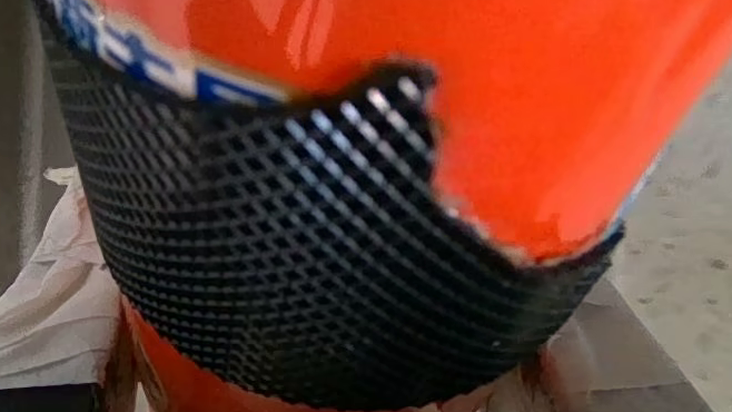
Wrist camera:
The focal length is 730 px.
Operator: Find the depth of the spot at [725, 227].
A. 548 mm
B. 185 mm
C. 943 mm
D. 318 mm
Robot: B
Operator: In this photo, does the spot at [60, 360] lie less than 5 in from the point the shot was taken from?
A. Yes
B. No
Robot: A
